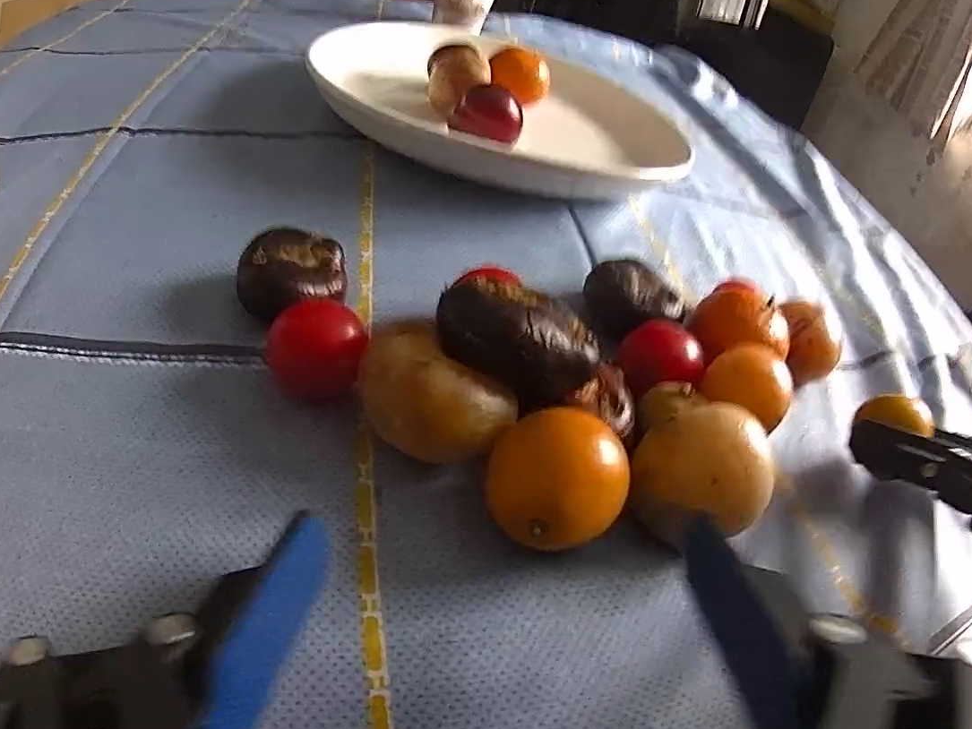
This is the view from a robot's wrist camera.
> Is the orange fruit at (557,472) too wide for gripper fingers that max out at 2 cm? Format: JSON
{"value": true}
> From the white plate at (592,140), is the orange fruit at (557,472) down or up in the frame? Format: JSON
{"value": "down"}
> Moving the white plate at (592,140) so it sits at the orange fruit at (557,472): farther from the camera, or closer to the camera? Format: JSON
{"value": "closer"}
